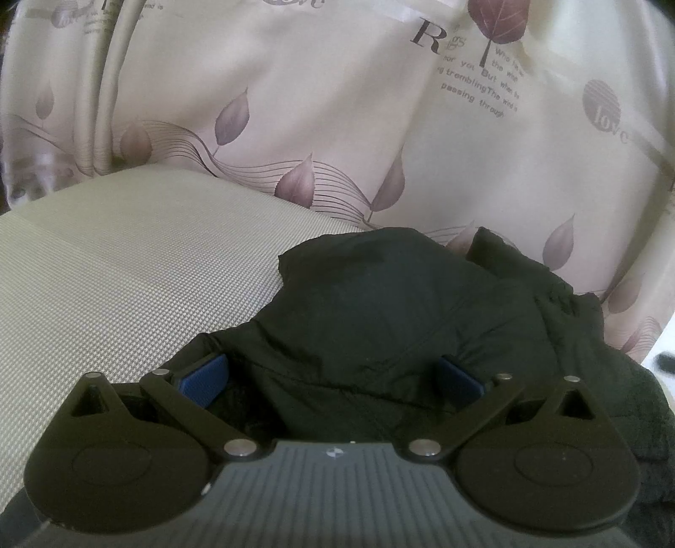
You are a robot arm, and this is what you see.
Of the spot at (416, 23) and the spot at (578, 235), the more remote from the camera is the spot at (578, 235).
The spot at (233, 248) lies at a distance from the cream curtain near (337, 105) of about 23.9 centimeters.
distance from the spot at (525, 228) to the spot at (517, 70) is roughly 22.0 centimeters
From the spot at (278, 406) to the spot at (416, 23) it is 44.1 centimeters.
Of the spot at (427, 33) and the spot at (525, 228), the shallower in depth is the spot at (427, 33).
